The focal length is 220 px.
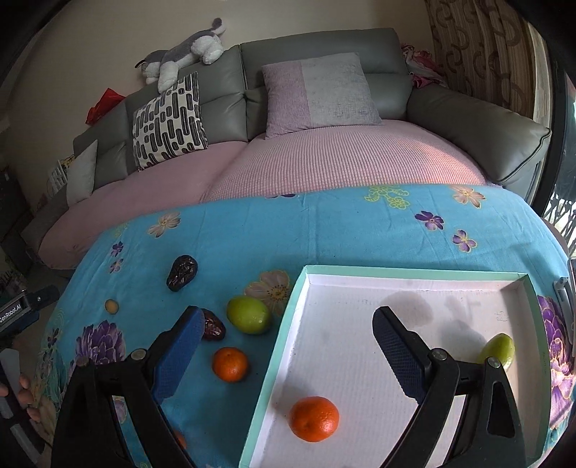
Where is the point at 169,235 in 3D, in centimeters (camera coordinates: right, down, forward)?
(-22.9, -2.4, 38.5)

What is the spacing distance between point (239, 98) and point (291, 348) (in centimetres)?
103.7

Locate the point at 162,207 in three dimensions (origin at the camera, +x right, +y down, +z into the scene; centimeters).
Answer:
(-34.0, -10.9, 52.5)

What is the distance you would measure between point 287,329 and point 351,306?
0.242ft

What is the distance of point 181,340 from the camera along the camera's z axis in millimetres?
83

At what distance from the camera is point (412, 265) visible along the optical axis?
0.779ft

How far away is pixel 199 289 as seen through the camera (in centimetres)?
27.9

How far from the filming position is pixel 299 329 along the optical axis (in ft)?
0.695

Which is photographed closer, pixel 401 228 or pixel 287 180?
pixel 401 228

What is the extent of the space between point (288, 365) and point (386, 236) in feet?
0.677

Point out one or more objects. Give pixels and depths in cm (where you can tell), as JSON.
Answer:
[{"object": "white tray", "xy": [414, 274], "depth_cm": 20.1}, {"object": "green lime", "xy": [499, 349]}, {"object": "phone", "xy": [572, 300]}]

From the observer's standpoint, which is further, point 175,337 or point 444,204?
point 444,204

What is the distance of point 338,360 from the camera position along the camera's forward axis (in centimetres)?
18.1

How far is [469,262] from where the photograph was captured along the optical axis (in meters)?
0.216

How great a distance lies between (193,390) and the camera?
0.178 metres

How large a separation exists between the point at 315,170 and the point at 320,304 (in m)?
0.322

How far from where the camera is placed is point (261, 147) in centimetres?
62.9

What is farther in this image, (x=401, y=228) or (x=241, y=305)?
(x=401, y=228)
